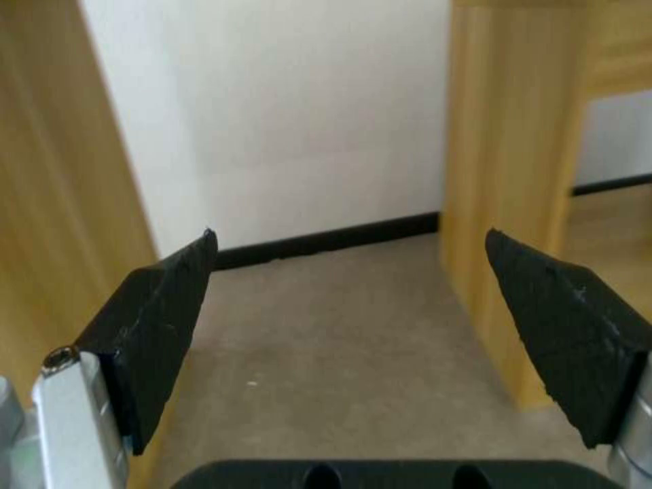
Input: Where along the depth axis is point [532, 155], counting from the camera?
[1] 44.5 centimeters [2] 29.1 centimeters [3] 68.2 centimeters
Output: 1
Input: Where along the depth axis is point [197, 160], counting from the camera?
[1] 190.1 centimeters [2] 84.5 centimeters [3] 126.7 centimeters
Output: 2
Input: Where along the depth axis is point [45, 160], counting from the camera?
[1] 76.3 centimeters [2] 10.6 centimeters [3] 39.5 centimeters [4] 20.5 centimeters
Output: 3
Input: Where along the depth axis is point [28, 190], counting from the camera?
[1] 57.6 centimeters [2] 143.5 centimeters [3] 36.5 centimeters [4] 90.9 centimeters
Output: 3
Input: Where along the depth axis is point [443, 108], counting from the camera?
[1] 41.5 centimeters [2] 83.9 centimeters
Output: 2
